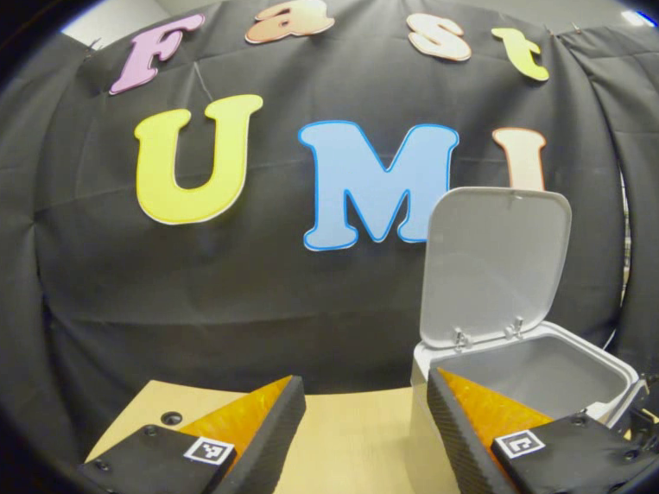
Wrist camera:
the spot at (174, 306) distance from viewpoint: 60.6 cm
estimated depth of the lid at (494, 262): 27.3 cm
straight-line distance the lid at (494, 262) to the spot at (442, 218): 9.2 cm
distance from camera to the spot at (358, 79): 58.3 cm
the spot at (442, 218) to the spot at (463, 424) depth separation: 18.4 cm
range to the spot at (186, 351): 62.0 cm
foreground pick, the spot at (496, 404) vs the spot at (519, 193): The spot at (496, 404)
